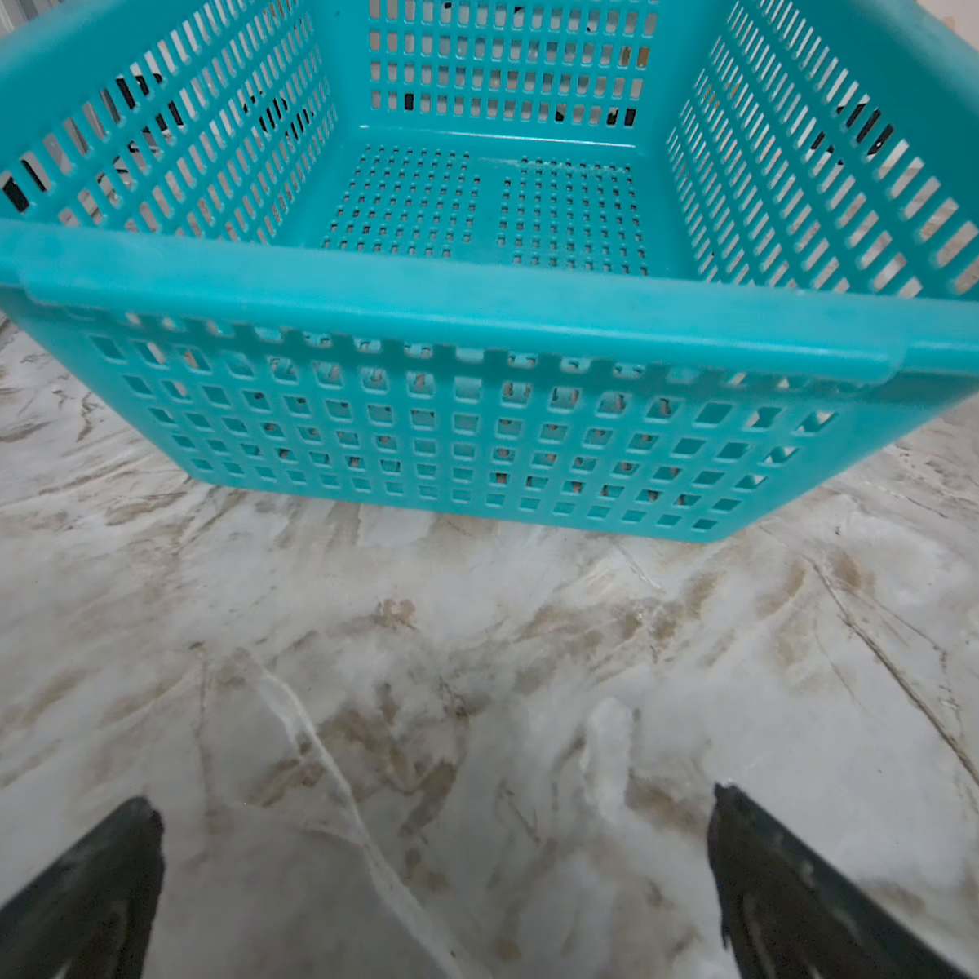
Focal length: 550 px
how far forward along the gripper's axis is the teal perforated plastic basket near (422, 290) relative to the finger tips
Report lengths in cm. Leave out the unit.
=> 2.7
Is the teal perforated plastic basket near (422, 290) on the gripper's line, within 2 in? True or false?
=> False.
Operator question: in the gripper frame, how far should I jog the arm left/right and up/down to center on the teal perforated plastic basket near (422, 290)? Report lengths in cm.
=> left: 0.2 / up: 7.8
